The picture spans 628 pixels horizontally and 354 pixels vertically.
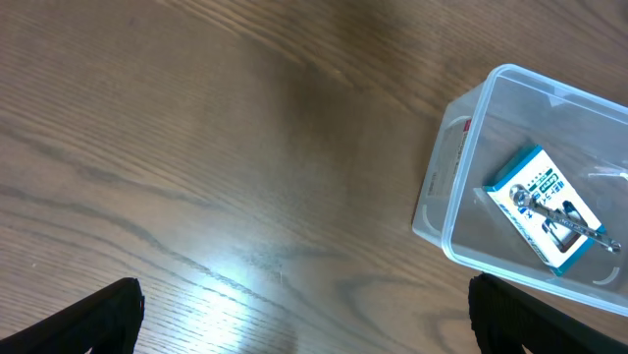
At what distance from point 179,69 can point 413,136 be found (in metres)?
0.275

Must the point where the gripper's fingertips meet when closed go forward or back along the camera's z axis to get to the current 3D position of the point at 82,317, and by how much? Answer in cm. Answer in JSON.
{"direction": "back", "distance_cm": 2.5}

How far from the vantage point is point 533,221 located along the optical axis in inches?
14.08

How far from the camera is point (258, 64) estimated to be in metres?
0.355

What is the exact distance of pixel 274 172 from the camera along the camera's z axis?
13.96 inches

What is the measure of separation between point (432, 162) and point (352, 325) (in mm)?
209

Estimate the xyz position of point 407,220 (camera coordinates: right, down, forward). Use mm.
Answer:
(106, 50, 373)

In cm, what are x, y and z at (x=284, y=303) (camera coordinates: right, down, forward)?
(-3.6, 13.9, 35.2)

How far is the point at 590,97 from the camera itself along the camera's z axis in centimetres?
29.6

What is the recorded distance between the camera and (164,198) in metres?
0.339

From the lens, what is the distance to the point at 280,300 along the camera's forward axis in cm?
35.2

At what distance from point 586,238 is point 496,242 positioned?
96mm

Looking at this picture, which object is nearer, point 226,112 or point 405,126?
point 226,112

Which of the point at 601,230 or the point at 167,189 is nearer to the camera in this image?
the point at 167,189

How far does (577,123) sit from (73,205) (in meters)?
0.561

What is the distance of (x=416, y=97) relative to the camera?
0.379 metres

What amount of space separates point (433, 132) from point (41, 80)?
430 mm

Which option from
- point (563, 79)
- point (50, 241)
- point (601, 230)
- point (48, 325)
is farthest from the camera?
point (563, 79)

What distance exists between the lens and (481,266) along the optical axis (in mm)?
287

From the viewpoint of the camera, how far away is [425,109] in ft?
1.245

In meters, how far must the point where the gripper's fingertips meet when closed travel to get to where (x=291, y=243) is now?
0.264

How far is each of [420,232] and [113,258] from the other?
328mm

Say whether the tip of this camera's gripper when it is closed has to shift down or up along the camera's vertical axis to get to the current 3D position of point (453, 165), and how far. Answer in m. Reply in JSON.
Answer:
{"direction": "up", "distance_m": 0.045}

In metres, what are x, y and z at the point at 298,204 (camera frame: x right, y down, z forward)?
(-0.020, 0.029, 0.357)

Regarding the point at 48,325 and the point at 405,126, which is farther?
the point at 405,126

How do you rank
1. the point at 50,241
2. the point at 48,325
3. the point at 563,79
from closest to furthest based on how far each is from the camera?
the point at 48,325 → the point at 50,241 → the point at 563,79

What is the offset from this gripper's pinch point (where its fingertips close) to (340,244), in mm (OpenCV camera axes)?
(29, 42, 267)
